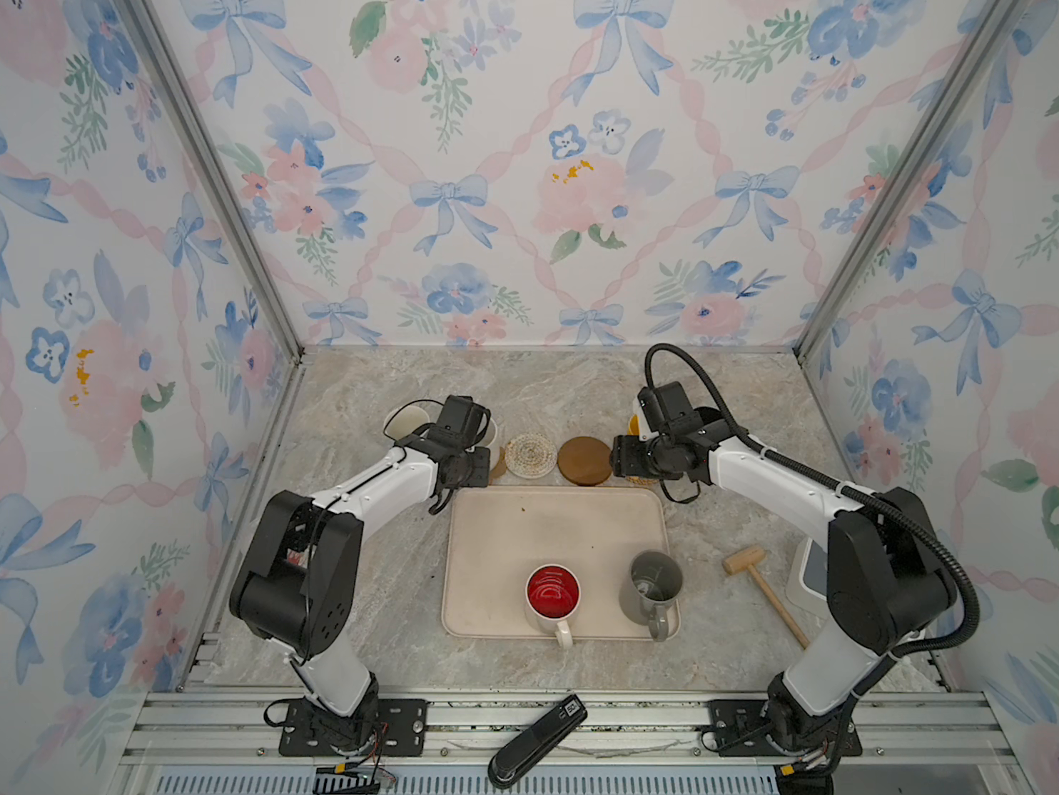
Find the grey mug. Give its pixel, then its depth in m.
(651, 581), 0.874 m
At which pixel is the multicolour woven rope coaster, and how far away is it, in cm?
(529, 457), 103.7 cm
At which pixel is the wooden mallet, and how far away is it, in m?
(747, 558), 0.901 m
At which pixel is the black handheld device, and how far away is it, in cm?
(566, 715), 73.3 cm
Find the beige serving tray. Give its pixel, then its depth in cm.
(597, 532), 95.9 cm
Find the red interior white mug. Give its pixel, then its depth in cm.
(553, 591), 86.3 cm
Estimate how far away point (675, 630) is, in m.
0.83
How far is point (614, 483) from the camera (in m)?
1.02
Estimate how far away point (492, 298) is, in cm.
116.8
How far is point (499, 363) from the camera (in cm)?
121.1
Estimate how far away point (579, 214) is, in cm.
101.0
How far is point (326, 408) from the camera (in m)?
1.13
